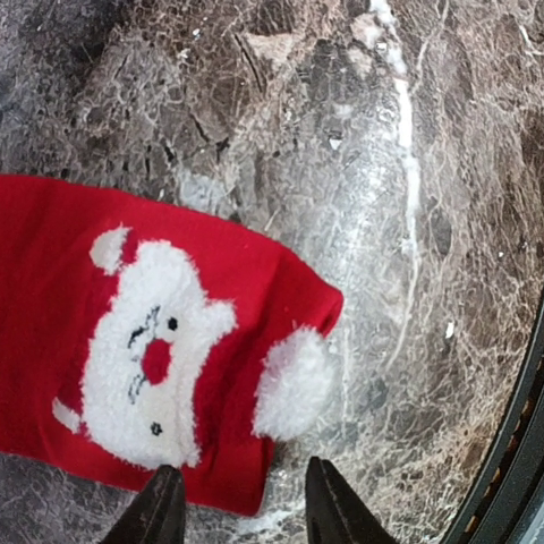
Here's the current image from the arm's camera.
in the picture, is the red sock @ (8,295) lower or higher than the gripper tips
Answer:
higher
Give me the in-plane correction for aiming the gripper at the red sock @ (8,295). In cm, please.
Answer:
left 6.2, up 4.2
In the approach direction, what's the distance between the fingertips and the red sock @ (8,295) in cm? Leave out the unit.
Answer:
1.8
